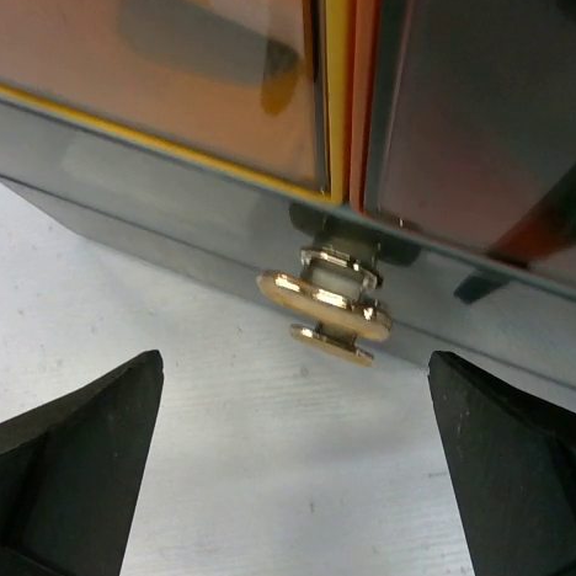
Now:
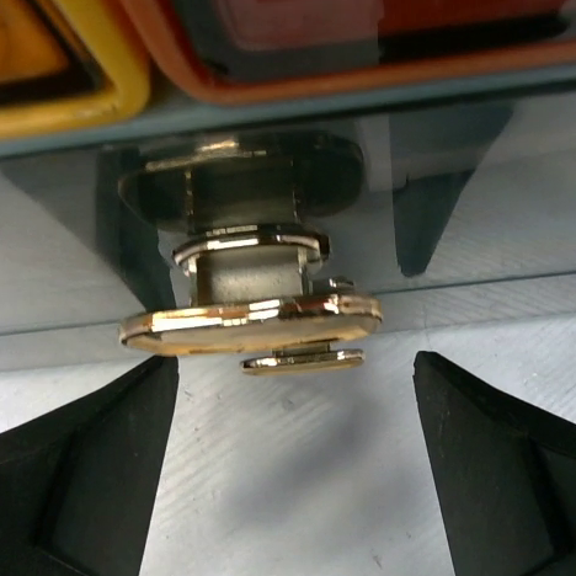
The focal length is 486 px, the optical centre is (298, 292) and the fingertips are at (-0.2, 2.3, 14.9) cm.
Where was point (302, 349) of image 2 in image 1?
[337, 332]
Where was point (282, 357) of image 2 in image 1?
[319, 333]
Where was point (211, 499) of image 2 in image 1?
[221, 407]
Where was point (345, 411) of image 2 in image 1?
[341, 396]
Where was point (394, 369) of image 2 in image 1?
[390, 385]
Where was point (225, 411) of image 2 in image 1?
[259, 354]
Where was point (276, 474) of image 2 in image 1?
[273, 412]
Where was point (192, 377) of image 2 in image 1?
[250, 320]
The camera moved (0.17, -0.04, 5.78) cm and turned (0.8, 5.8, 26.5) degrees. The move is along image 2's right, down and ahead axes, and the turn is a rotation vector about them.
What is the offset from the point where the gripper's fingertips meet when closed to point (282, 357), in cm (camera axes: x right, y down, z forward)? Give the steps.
Match in image 1: (319, 333)
Lens distortion: small
With the camera's turn undone = (319, 333) rotated by (-0.8, -5.8, -26.5) degrees = (289, 337)
Shift in y = 337 - 357 = -20 px
Pixels from centre = 337 - 292 = 45 px
Depth = (focal length * move down - pixels from centre * move ahead) / shift = (486 * (-0.04) - 45 * 5.78) / (-20) = (-19.44 - 260.1) / (-20) = -279.54 / (-20) = 14.0 cm
Right of the camera = (x - centre x) * depth / focal length = (282 - 298) * 14.0 / 486 = -0.5 cm
Down from the camera = (y - centre y) * depth / focal length = (357 - 292) * 14.0 / 486 = 1.9 cm
Offset = (right, down, depth) - fingertips = (-0.5, 1.9, 14.0) - (-0.2, 2.3, 14.9) = (-0.3, -0.4, -0.9) cm
Between the fingers? maybe
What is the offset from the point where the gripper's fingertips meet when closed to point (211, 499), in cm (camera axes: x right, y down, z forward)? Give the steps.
Match in image 1: (221, 407)
Lens distortion: small
With the camera's turn undone = (221, 407) rotated by (-0.8, -5.8, -26.5) degrees = (234, 450)
Shift in y = 450 - 499 = -49 px
Pixels from centre = 450 - 292 = 158 px
Depth = (focal length * move down - pixels from centre * move ahead) / shift = (486 * (-0.04) - 158 * 5.78) / (-49) = (-19.44 - 913.24) / (-49) = -932.68 / (-49) = 19.0 cm
Right of the camera = (x - centre x) * depth / focal length = (211 - 298) * 19.0 / 486 = -3.4 cm
Down from the camera = (y - centre y) * depth / focal length = (499 - 292) * 19.0 / 486 = 8.1 cm
Offset = (right, down, depth) - fingertips = (-3.4, 8.1, 19.0) - (-0.2, 2.3, 14.9) = (-3.2, 5.8, 4.1) cm
Between the fingers? no
